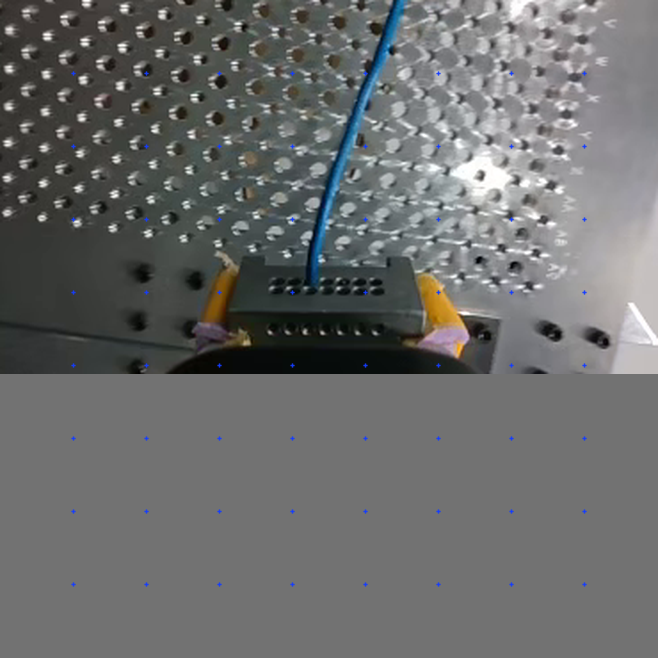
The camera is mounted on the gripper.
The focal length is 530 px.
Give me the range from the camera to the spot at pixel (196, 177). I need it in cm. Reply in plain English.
Maybe 29.9 centimeters.
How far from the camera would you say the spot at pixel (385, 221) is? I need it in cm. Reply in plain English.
I'd say 30.5 centimeters.
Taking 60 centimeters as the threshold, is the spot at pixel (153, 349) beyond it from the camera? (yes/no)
no
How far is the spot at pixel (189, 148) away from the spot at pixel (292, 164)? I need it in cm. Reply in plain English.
Looks like 5.8 centimeters.
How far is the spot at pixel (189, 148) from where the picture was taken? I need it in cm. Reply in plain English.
The camera is 29.7 centimeters from the spot at pixel (189, 148).
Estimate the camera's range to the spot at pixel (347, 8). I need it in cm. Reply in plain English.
Close to 28.7 centimeters.
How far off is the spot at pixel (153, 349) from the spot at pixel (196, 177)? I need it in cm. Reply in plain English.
My estimate is 10.8 centimeters.
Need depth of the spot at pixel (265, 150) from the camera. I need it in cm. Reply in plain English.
The depth is 29.8 centimeters.
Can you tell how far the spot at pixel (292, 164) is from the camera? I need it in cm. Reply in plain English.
Estimated at 29.9 centimeters.
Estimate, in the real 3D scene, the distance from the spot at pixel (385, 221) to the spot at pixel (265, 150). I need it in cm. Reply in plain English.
My estimate is 7.8 centimeters.
